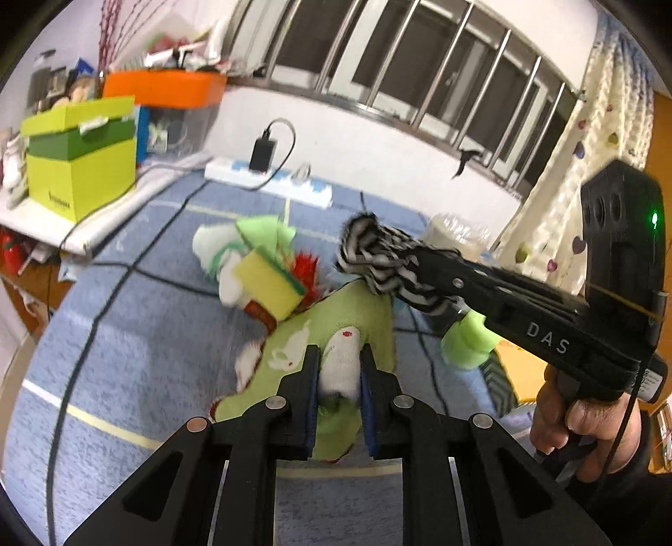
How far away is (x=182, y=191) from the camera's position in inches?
14.13

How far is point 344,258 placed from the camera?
14.1 centimetres

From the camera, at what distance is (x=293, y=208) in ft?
1.428

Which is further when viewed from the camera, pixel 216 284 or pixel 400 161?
pixel 400 161

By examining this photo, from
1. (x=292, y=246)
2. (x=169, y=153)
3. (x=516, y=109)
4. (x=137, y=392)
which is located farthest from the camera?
(x=516, y=109)

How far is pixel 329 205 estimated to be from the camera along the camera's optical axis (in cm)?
48.8

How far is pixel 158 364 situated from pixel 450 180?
0.803m

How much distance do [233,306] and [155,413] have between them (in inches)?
5.02

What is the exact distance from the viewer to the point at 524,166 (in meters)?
0.634

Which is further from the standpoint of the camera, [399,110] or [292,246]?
[399,110]

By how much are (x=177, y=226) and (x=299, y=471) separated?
1.021 ft

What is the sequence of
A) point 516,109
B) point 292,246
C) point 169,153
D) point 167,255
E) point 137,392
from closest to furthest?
point 137,392 → point 167,255 → point 292,246 → point 169,153 → point 516,109

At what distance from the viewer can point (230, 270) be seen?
234mm

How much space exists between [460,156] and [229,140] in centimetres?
65.9

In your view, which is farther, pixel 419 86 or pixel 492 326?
pixel 419 86

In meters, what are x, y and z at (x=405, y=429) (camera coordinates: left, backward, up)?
(-0.022, -0.070, -0.045)

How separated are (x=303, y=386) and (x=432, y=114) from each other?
2.764 feet

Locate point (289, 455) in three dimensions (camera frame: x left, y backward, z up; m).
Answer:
(0.014, -0.065, -0.051)

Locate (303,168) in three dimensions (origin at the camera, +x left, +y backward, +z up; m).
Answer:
(0.065, -0.489, 0.240)

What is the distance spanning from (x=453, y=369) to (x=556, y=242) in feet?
2.659

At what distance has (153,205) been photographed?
0.305m

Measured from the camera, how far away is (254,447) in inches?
2.26

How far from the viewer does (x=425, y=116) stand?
2.043 feet
